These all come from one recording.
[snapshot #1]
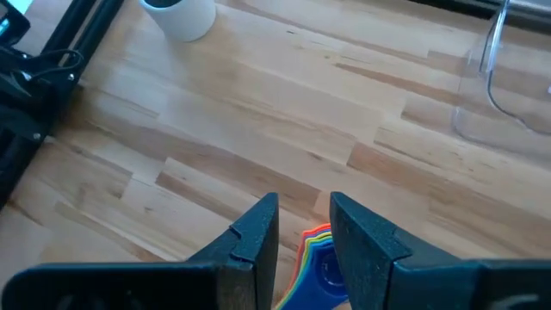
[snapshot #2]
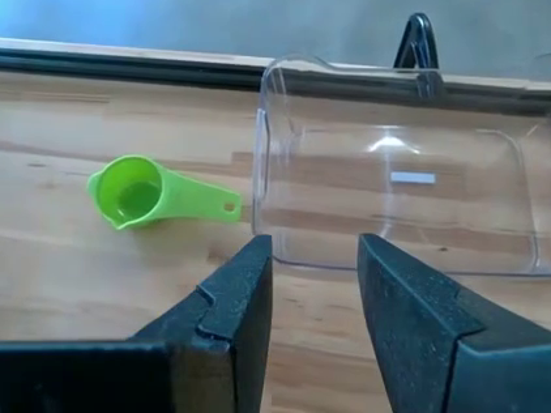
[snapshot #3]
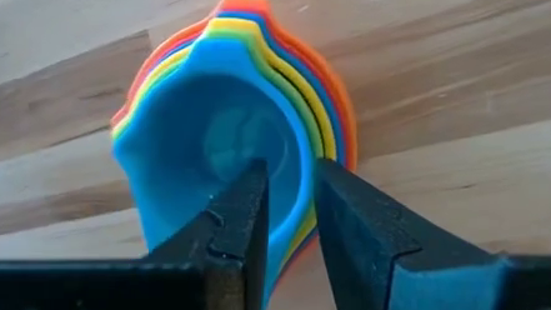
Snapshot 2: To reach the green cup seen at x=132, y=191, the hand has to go left.
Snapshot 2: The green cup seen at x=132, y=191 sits 16.1 in from the camera.
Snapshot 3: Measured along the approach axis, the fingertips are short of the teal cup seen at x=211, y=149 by 1.7 in.
